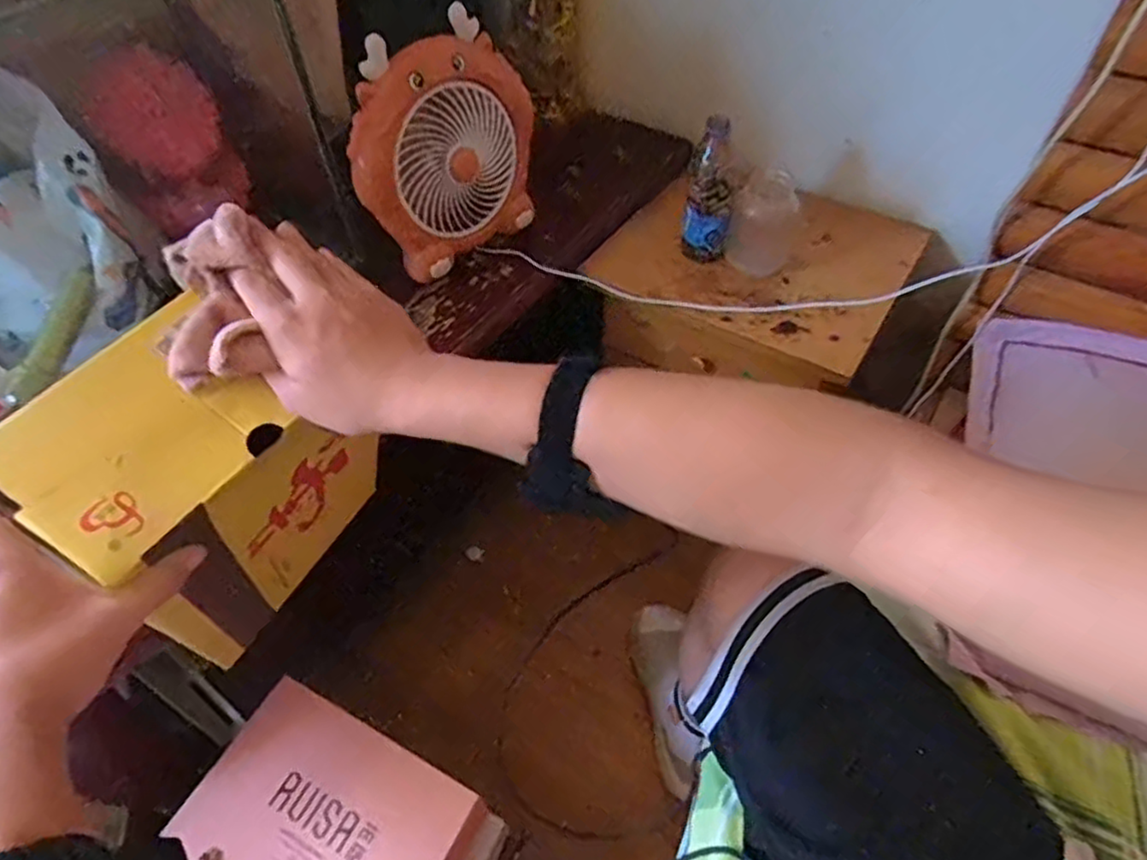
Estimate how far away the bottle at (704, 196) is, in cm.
90.9
